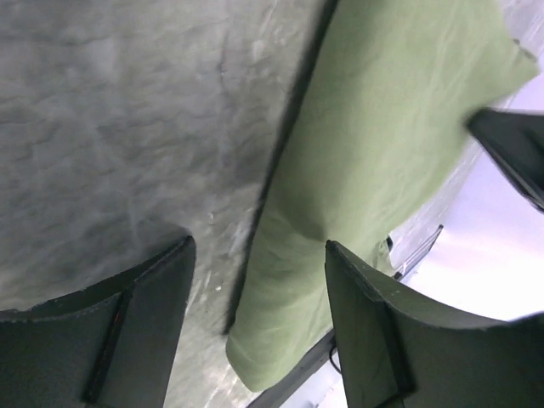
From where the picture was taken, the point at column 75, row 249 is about 4 inches away.
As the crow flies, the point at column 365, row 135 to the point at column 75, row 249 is 5 inches.
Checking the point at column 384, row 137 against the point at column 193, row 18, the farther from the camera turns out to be the point at column 384, row 137.
